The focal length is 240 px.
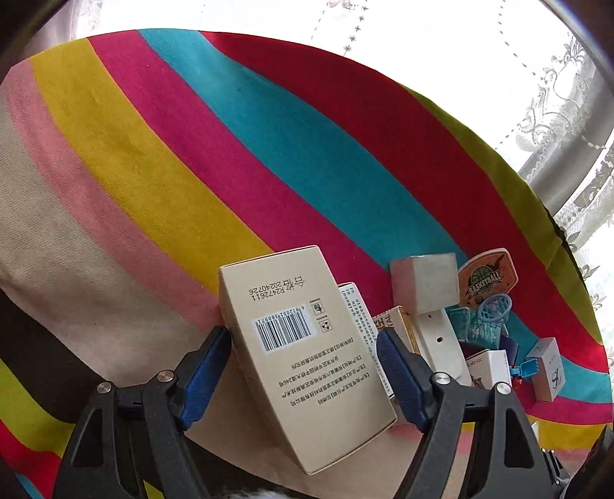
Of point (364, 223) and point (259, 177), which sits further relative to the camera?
point (364, 223)

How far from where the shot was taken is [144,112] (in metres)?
0.097

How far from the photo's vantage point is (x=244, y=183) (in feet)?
0.464

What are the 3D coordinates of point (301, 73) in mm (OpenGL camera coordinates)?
(-1, 150, -141)

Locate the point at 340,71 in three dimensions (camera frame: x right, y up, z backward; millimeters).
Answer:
(29, 150, -137)

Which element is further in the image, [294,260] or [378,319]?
[378,319]

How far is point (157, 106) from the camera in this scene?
0.335ft

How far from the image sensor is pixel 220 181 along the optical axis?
13.3 cm

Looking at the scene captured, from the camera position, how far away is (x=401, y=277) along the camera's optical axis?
0.505ft

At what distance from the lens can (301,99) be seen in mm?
149

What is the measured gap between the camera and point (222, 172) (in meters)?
0.134

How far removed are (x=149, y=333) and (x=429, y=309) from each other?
0.583 ft

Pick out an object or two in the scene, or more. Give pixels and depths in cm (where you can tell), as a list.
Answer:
- striped tabletop (153, 161): 10.7 cm
- tan box (303, 357): 9.1 cm
- narrow blue-and-white box (358, 307)

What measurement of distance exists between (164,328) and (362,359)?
10.7 centimetres

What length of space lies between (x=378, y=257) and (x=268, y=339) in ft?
0.378

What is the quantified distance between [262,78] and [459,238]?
21.3 centimetres

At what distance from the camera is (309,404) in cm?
8.3

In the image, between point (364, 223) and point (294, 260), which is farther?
point (364, 223)
